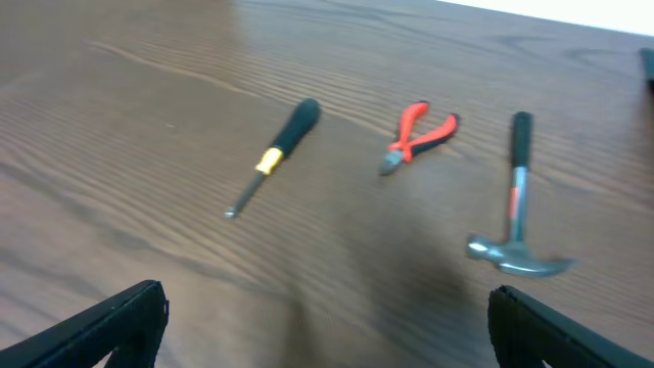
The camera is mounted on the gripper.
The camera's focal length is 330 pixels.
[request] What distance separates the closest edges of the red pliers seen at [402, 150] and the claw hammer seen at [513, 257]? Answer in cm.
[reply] Around 5 cm
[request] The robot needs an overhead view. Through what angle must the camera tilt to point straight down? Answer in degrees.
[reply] Around 40 deg
